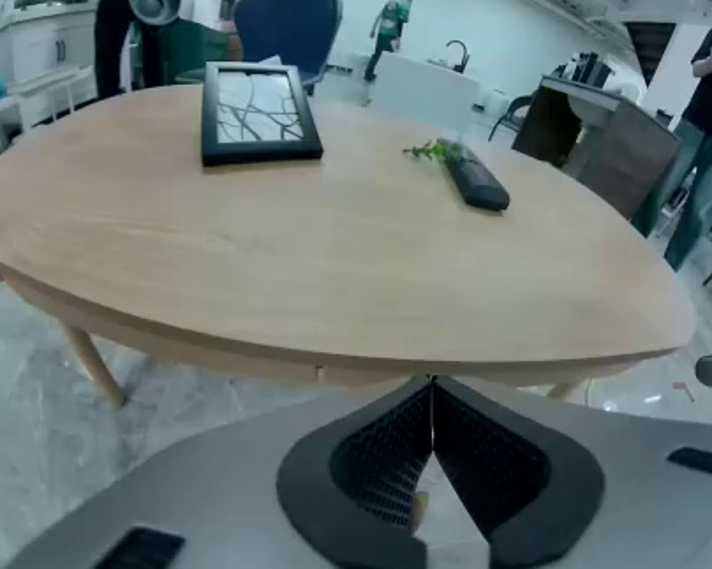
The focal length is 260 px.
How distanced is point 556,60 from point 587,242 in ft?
19.238

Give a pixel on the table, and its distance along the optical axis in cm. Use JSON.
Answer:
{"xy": [344, 258], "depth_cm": 16.7}

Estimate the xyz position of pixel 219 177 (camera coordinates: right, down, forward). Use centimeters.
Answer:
(-11.8, -8.5, 21.0)

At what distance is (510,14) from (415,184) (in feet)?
18.847

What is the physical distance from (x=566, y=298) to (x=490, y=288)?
0.230ft

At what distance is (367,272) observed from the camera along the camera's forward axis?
0.529ft

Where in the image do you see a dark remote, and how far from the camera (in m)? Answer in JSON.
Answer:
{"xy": [480, 184], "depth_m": 0.230}

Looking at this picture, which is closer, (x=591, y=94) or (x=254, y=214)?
(x=254, y=214)

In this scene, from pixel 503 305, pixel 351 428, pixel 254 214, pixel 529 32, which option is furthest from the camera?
pixel 529 32

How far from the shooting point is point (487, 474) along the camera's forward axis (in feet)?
0.237

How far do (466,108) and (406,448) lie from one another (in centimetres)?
214.4

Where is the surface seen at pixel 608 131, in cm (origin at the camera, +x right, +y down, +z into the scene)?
(97.2, -59.7, 62.8)

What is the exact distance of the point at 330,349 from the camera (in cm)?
12.6

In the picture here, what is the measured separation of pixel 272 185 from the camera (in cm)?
21.1

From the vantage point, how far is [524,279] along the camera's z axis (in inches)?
6.82

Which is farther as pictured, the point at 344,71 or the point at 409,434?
the point at 344,71

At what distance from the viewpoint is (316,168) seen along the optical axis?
243mm

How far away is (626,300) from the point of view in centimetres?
16.8

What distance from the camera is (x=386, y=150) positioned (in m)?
0.303
